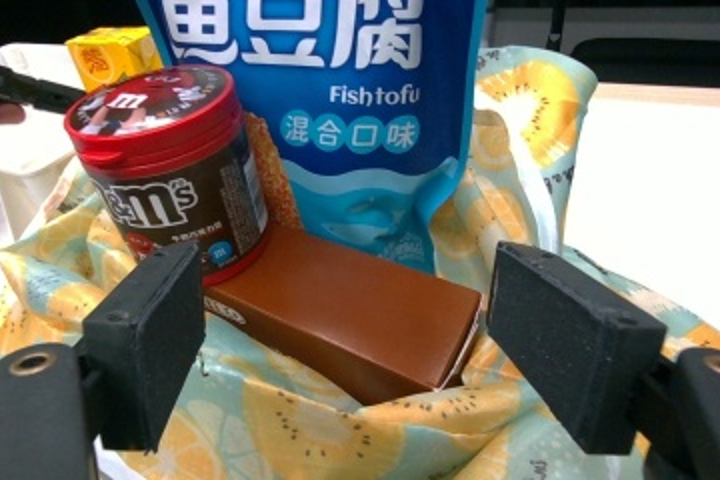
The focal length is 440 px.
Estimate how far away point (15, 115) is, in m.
0.33
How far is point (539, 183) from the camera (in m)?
0.14
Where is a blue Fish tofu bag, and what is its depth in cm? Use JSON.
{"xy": [325, 91], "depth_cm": 17.6}
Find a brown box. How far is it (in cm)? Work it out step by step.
Position in the image: (355, 309)
Endpoints: (228, 281), (454, 359)
Size in pixels = sqrt((454 - 228)**2 + (359 - 281)**2) = 239 px
True size ~ 9.5 cm
Depth = focal length * true size / size in pixels = 440 * 9.5 / 239 = 17.5 cm
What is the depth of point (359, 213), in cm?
20.2
